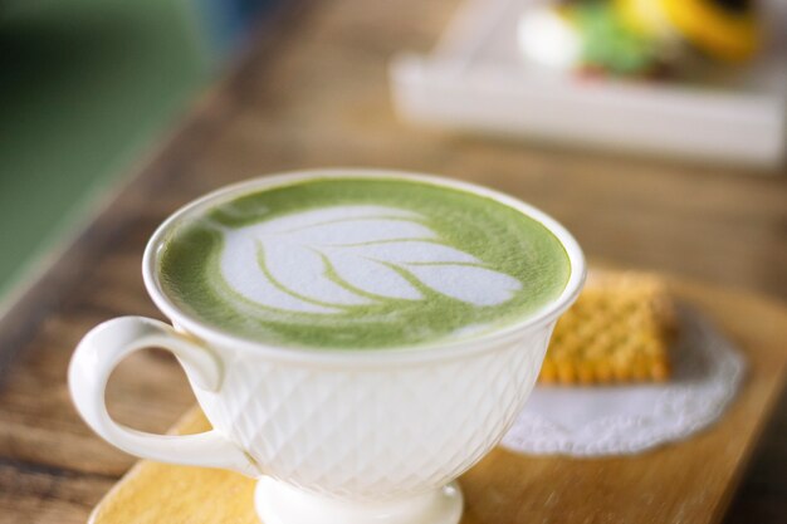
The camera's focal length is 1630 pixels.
Give your best guess for how wide the cracker is. In cm, please. Round it. Leave out the unit.
Answer: 4
Give me a length estimate for the green matcha drink. In cm, please. Round it. Leave out the unit.
Answer: 9
How long is the cup rim from one end to the other? In cm, please. Round it. Leave out the unit.
Answer: 9
Distance, the white paper doily seen at (635, 403) to the cracker seen at (614, 333)? In cm, please. Round it. Leave out the unit.
Answer: 3
What is the longest dimension of the white foam seen at (353, 262)? In cm, please. Round it. Leave out the unit.
Answer: 7
Depth to the white foam seen at (353, 262), please. In cm, please. Round it. Leave out the unit.
Answer: 37
